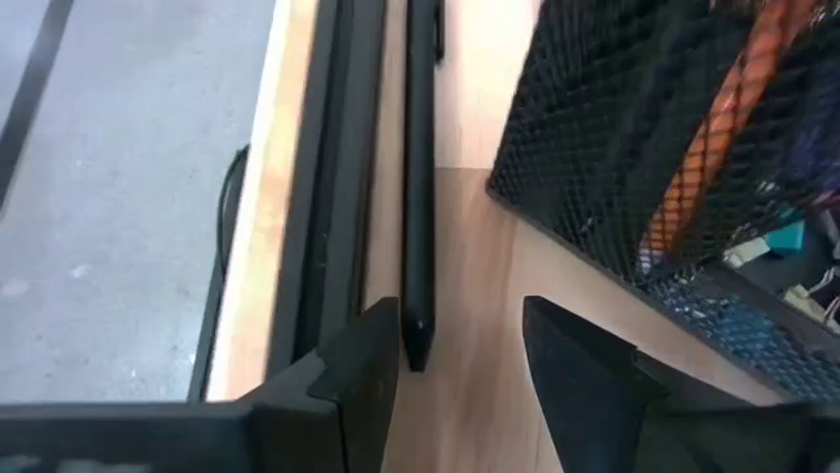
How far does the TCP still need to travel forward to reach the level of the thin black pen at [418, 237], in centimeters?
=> 2.1
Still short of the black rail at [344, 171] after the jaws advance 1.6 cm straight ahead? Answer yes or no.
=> yes
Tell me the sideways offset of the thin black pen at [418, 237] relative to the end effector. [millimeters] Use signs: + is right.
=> -12
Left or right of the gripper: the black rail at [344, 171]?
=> left
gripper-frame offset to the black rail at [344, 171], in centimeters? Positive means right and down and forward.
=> (-3.3, -3.2, 2.7)
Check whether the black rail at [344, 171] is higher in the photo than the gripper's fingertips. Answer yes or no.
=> yes
